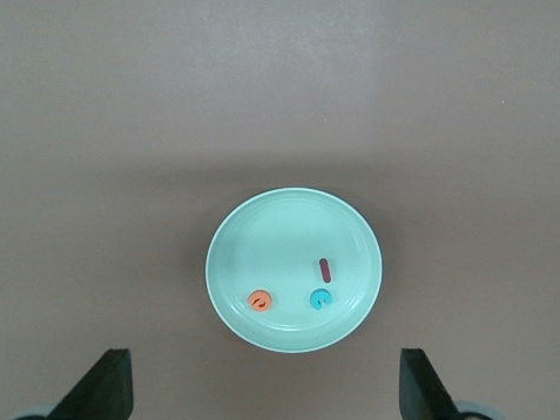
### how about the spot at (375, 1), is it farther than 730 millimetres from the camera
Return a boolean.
false

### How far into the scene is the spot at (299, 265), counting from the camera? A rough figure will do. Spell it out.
five hundred thirty-four millimetres

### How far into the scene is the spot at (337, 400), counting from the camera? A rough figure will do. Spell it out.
five hundred eighty-four millimetres

